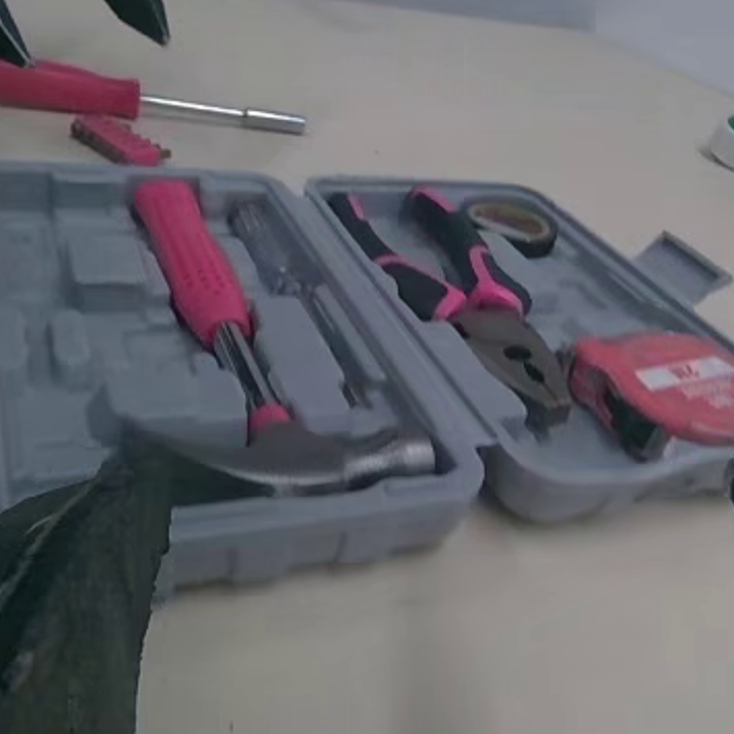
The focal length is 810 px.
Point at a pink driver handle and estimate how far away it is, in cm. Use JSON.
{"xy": [207, 295], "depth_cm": 24.8}
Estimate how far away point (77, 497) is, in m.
0.079
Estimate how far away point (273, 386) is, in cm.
22.4
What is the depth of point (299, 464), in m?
0.194
